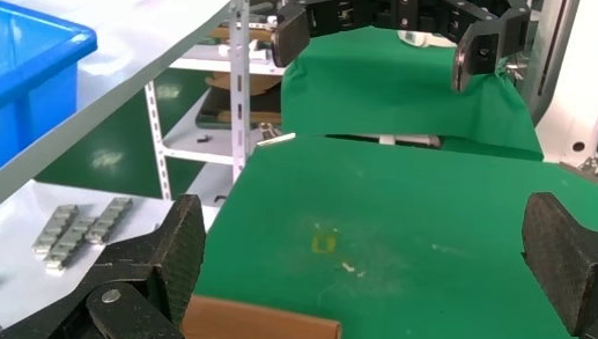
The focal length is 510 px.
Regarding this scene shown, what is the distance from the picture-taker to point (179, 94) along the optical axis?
2.774 m

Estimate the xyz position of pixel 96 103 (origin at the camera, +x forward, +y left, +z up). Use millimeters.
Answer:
(422, 165, 54)

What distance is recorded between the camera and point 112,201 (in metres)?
0.945

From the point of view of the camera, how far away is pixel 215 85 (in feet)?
7.102

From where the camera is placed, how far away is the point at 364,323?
1.880 feet

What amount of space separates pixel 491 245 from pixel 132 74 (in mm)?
510

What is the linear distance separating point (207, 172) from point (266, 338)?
155.2 centimetres

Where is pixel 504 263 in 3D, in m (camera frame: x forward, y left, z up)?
(0.658, -0.277, -0.126)

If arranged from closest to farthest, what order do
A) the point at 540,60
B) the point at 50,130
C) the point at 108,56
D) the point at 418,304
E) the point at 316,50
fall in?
the point at 50,130, the point at 108,56, the point at 418,304, the point at 316,50, the point at 540,60

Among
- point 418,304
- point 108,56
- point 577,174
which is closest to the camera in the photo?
point 108,56

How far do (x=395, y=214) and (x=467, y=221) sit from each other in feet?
0.354

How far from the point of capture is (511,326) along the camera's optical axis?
571mm

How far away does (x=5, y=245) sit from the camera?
86.2cm

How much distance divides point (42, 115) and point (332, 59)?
1.068 metres

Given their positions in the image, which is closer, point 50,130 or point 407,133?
point 50,130

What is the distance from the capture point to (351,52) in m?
1.366

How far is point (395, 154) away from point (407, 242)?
236mm

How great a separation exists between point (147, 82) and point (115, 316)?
43.4cm

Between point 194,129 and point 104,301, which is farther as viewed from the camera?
point 194,129

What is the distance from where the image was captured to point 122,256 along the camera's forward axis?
0.125 m

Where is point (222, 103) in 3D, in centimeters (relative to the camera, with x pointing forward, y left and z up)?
(205.0, 30.3, 26.5)

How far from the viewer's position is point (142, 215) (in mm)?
928

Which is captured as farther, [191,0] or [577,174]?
[577,174]
